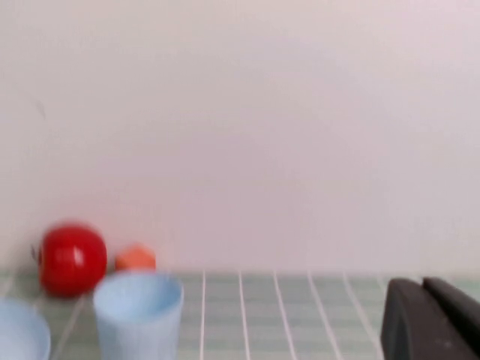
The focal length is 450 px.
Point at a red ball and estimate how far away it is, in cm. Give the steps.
Position in the image: (71, 259)
Opposite edges: (73, 223), (73, 298)
Apparent span = 298 − 223 = 75 px
Physical span ≈ 8.8 cm
Distance = focal length × physical span ÷ apparent span = 450 × 8.8 ÷ 75 = 52.8 cm
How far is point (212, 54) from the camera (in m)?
0.529
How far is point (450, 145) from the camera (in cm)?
59.3
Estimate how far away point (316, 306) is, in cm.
56.7
